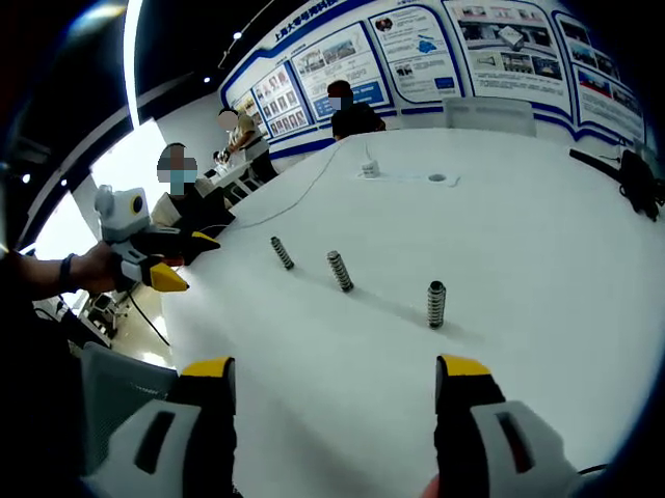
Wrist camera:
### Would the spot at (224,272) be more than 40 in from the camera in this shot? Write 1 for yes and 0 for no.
0

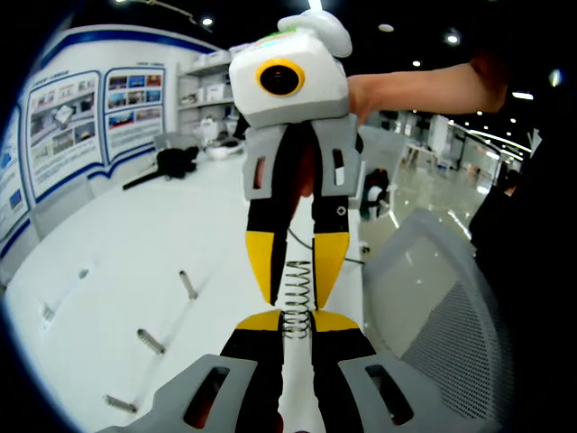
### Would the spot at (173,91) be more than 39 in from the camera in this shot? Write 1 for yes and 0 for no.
1

